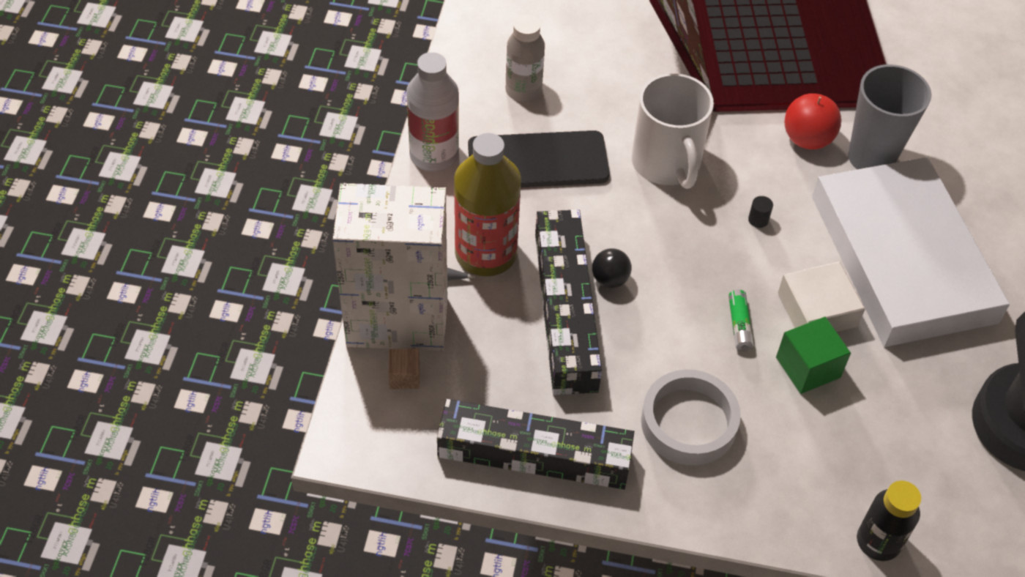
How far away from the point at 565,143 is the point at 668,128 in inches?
5.59

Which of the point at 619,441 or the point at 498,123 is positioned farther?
the point at 498,123

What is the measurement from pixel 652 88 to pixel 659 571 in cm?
97.2

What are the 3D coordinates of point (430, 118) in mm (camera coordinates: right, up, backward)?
(-86, 180, -1486)

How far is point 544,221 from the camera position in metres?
1.467

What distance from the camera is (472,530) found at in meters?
2.260

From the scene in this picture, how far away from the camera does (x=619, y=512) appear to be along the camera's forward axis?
1321mm

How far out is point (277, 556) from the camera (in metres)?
2.223

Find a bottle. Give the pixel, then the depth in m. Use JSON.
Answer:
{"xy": [889, 521], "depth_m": 1.247}

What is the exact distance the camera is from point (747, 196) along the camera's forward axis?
1549 mm

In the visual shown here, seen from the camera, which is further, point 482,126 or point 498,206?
point 482,126

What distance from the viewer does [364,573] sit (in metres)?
2.211

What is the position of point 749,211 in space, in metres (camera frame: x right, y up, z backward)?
(0.259, 0.084, -1.537)

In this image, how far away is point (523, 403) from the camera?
1.387 metres

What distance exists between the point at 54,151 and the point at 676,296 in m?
1.639

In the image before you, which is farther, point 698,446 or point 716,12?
point 716,12

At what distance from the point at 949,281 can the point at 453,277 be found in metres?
0.512

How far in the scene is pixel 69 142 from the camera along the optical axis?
270.9 centimetres
